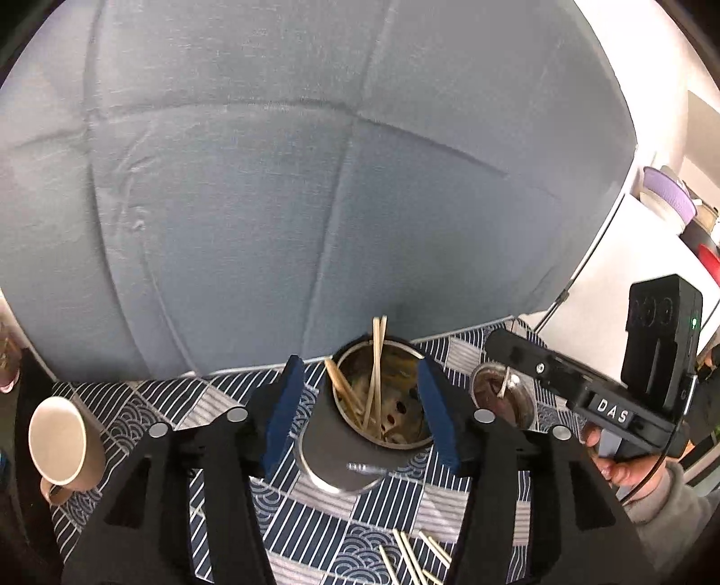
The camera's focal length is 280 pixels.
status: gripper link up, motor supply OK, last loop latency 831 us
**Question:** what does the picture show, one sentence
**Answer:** A two-fingered gripper is positioned around a dark container of chopstick-like sticks on a patterned tablecloth, with a grey panel behind it.

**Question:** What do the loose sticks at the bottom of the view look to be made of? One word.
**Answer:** Wood

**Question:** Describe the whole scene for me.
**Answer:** A gripper with two black fingers is over a table covered in a dark blue and white patterned cloth, with a dark cylindrical container holding some light sticks between the fingers. A mug sits on the left, more sticks lie loose near the bottom, and a smaller metal container with a utensil in it is on the right. A large grey fabric-like panel fills the background, and a hand holds a black device marked DAS at the right.

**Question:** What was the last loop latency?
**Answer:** 831 us

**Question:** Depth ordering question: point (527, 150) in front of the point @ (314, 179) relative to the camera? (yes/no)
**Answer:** No.

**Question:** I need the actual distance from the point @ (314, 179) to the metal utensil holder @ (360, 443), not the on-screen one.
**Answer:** ~19.1 centimetres.

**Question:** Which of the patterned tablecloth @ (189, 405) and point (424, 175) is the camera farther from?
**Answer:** The patterned tablecloth @ (189, 405).

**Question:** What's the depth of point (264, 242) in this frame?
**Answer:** ~21.6 centimetres.

